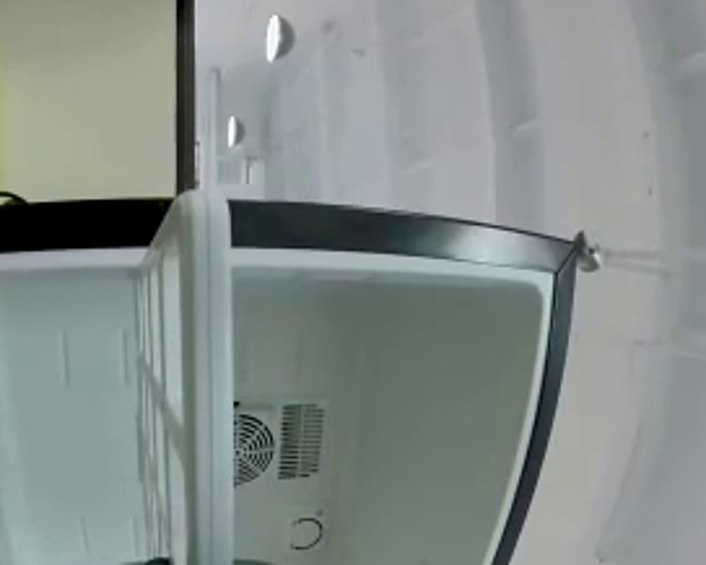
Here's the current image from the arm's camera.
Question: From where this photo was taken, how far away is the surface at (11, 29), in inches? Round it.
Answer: approximately 15 in

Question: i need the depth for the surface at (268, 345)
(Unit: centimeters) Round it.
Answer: approximately 40 cm

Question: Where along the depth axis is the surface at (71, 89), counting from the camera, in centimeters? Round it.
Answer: approximately 44 cm

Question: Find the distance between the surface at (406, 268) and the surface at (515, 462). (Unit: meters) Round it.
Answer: approximately 0.16 m

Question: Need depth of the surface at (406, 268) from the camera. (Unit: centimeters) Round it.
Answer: approximately 21 cm

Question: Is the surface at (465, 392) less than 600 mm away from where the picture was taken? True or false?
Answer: true

